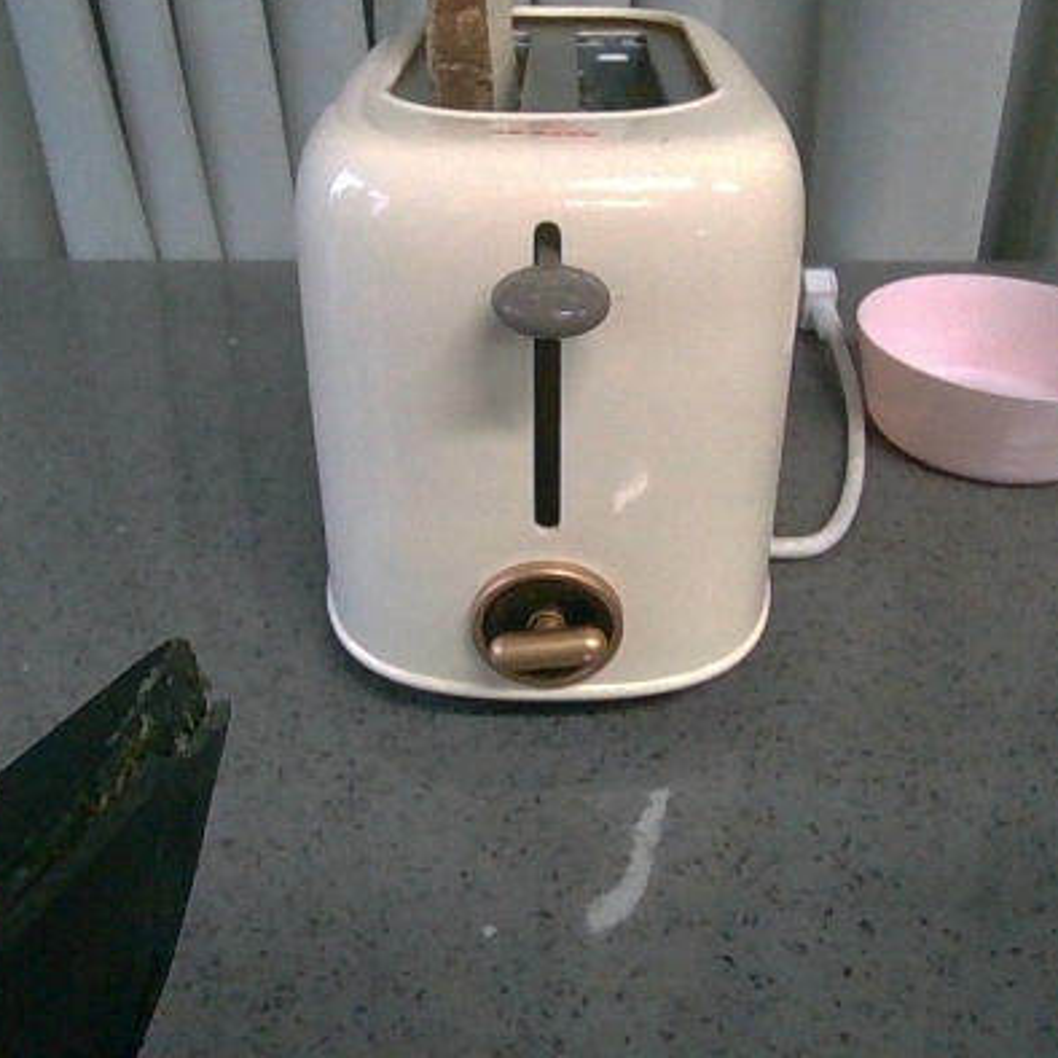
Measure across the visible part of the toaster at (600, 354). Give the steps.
Physical span ≈ 11.8 cm
Endpoints: (307, 354), (788, 354)
Span in pixels = 788 - 307 = 481 px
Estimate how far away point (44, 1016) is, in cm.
7.2
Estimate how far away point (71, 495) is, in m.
0.41
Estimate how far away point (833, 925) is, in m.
0.25
